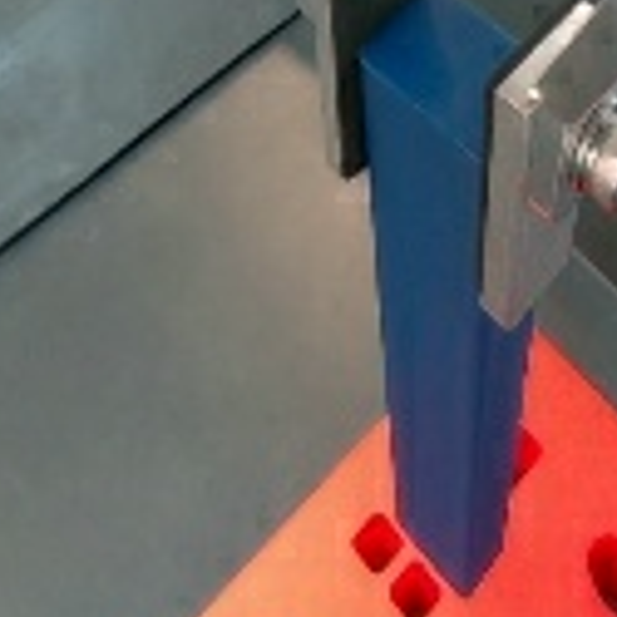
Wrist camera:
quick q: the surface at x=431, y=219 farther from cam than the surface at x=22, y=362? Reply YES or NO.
NO
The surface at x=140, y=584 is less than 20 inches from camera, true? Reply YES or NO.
YES
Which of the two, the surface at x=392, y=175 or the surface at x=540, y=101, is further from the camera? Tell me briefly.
The farther one is the surface at x=392, y=175.
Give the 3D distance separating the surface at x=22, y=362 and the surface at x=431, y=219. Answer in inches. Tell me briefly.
My estimate is 15 inches.
